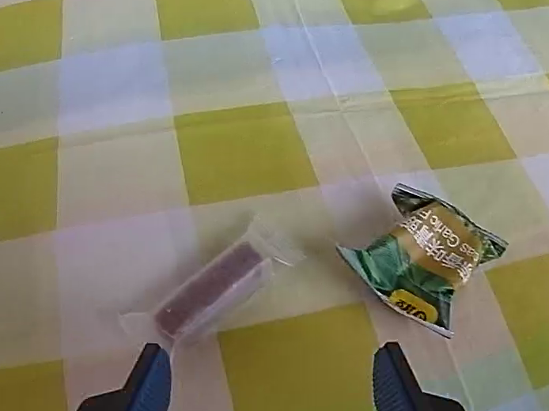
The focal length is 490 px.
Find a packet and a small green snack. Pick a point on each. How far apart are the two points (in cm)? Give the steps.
Packet: pixel (247, 264), depth ≈ 17.4 cm
Small green snack: pixel (418, 264), depth ≈ 17.2 cm
Difference in the image plane ≈ 6.2 cm
Depth difference = 17.4 - 17.2 = 0.2 cm
Total distance = √(difference in the image plane² + depth difference²) = √(6.2² + 0.2²) = 6.2 cm
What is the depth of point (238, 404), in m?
0.157
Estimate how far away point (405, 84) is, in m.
0.250
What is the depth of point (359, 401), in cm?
16.1
